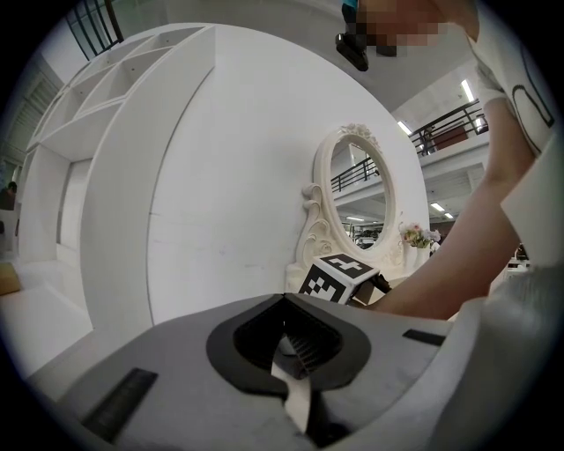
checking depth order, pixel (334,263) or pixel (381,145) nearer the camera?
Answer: pixel (334,263)
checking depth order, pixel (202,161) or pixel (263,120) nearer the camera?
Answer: pixel (202,161)
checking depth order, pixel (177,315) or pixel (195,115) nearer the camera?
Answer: pixel (177,315)
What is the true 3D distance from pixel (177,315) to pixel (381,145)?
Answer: around 1.346 meters
